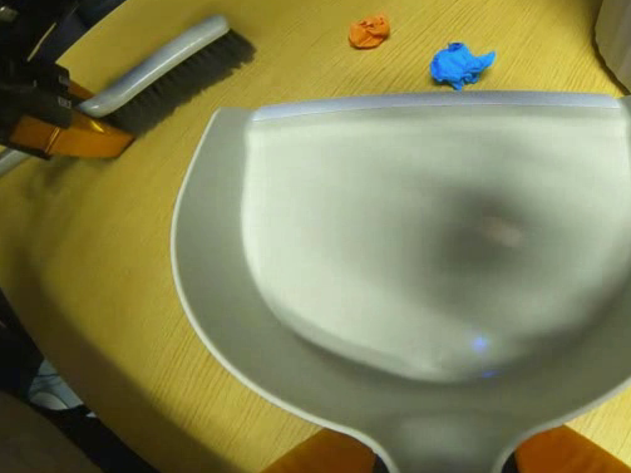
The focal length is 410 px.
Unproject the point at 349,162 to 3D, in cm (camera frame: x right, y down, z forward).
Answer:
(1.5, -3.9, 18.4)

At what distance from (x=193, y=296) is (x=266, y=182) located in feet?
0.247

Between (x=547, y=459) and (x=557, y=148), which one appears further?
(x=557, y=148)

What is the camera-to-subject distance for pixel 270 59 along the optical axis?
0.994 feet

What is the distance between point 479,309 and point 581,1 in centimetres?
33.2

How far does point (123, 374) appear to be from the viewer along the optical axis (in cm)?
24.2

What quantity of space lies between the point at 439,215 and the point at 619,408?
147 mm

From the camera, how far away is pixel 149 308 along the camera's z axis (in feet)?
0.826

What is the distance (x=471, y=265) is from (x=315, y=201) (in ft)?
0.254

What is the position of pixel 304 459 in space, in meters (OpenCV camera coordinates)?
(-0.009, 0.074, 0.103)

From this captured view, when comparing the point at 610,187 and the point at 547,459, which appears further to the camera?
the point at 610,187

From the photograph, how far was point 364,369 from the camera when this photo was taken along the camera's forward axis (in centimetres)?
15.5

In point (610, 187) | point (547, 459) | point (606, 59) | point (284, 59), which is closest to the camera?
point (547, 459)

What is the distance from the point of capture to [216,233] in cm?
17.9

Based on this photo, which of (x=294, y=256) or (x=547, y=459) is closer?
(x=547, y=459)

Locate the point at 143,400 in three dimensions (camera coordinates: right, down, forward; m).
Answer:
(-0.124, 0.119, 0.231)

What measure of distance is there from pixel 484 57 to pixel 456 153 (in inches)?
4.74

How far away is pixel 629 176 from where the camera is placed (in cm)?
13.8

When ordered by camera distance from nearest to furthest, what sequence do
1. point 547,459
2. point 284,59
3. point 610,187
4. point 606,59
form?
point 547,459
point 610,187
point 606,59
point 284,59

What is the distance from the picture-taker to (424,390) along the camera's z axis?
0.456ft

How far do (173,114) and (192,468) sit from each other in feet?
0.957

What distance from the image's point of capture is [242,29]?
1.099 feet

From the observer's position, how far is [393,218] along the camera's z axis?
174 mm
